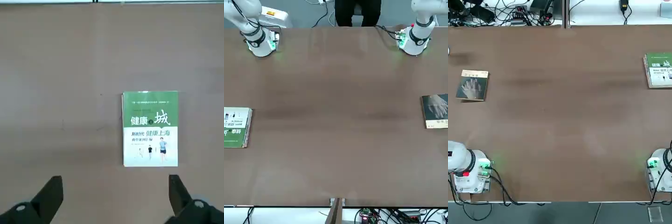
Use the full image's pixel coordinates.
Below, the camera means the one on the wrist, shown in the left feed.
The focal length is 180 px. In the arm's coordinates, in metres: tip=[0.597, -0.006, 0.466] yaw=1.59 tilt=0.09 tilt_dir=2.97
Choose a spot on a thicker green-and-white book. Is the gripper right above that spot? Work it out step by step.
Thicker green-and-white book: pixel (150, 128)
Going straight down, the gripper lands at: (122, 126)
Gap right in the image ≈ 0.088 m
Gap up in the image ≈ -0.006 m
Image right, in the arm's axes = (cos(yaw), sin(yaw)) = (cos(1.59), sin(1.59)) = (-0.019, 1.000)
Image up, in the arm's axes = (-sin(yaw), cos(yaw)) = (-1.000, -0.019)
Move = gap right × image right + gap up × image up = 0.088 × (-0.019, 1.000) + (-0.006) × (-1.000, -0.019) = (0.004, 0.088) m
Target = tip + move = (0.597, -0.006) + (0.004, 0.088) = (0.601, 0.082) m
Length of the move = √(0.004² + 0.088²) = 0.088 m
Lined up (within 0.02 m)? 0.088 ≥ 0.02, so no
